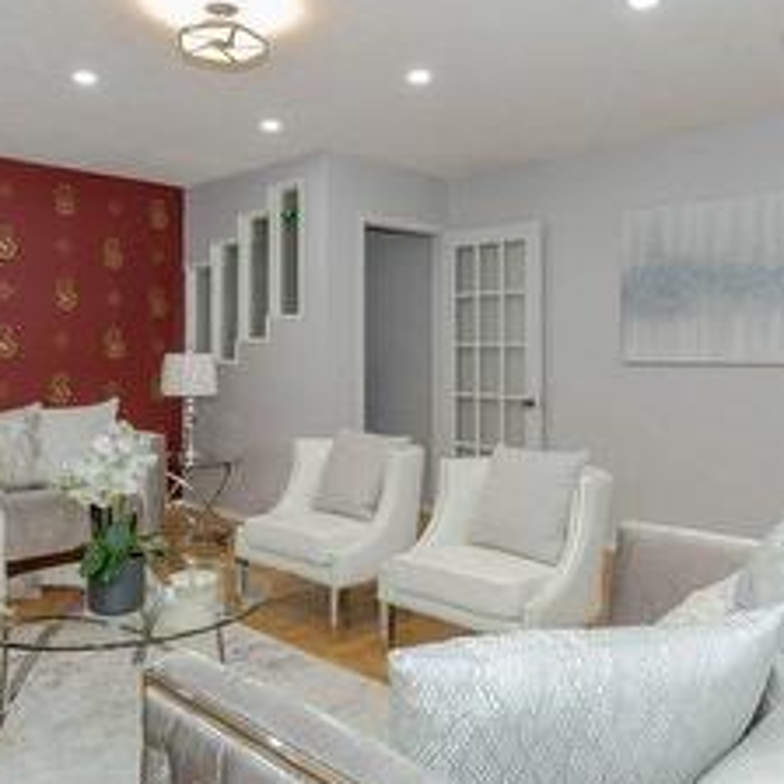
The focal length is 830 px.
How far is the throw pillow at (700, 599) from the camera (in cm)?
165.9
